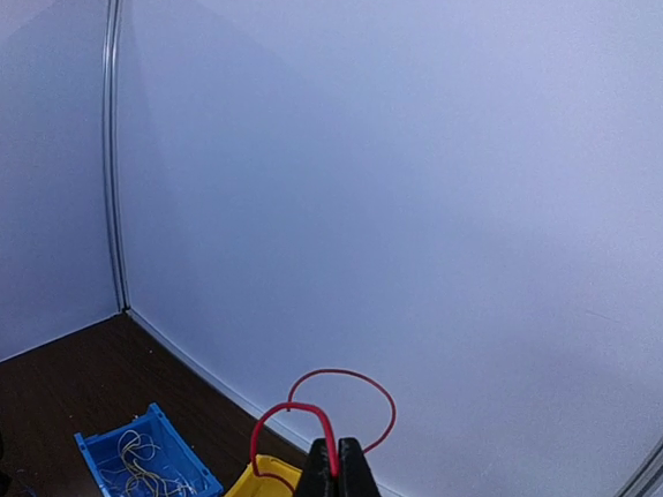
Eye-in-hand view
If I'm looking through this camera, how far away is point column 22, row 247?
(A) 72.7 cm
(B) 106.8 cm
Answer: A
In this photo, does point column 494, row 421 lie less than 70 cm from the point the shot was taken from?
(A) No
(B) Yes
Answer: B
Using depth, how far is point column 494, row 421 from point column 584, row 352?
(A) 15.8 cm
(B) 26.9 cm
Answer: A
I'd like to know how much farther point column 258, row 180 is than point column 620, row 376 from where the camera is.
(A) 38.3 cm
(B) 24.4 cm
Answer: B
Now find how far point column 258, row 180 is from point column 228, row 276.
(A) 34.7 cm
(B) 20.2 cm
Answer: B
